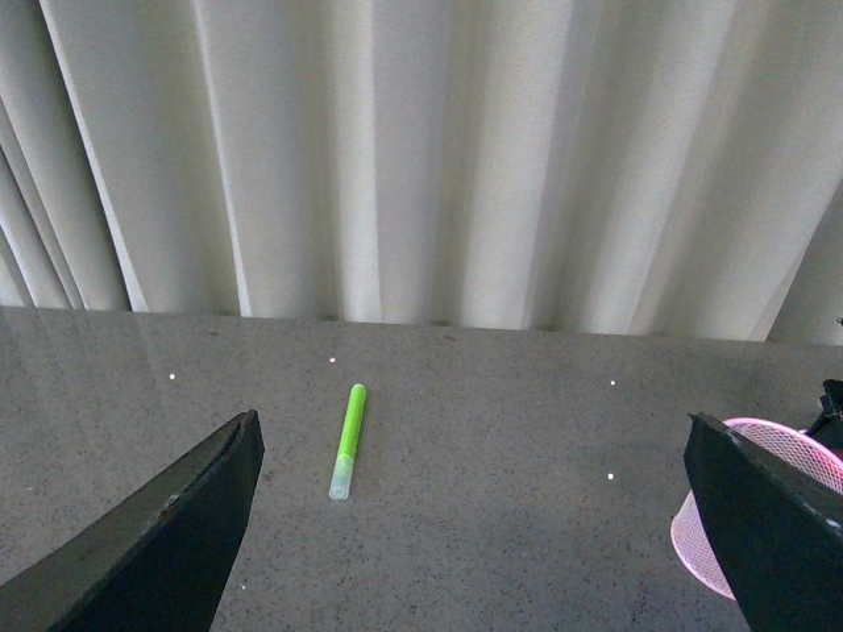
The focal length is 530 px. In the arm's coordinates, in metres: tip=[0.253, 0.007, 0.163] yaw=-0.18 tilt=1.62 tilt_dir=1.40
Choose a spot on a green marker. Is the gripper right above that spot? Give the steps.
Green marker: at (340, 481)
Where the gripper would land: below the picture
Error right in the picture: about -0.069 m
Error up in the picture: about 0.247 m
Picture right, in the arm's axes = (cos(yaw), sin(yaw)) = (cos(-0.18), sin(-0.18)) = (0.984, -0.179)
Picture up, in the arm's axes = (-sin(yaw), cos(yaw)) = (0.179, 0.984)
Move = error right * picture right + error up * picture up = -0.069 * (0.984, -0.179) + 0.247 * (0.179, 0.984) = (-0.024, 0.255) m
Target = tip + move = (0.253, 0.007) + (-0.024, 0.255) = (0.229, 0.262) m
Length of the move = sqrt((-0.024)^2 + 0.255^2) = 0.256 m
Lined up (within 0.02 m)? 0.256 >= 0.02, so no
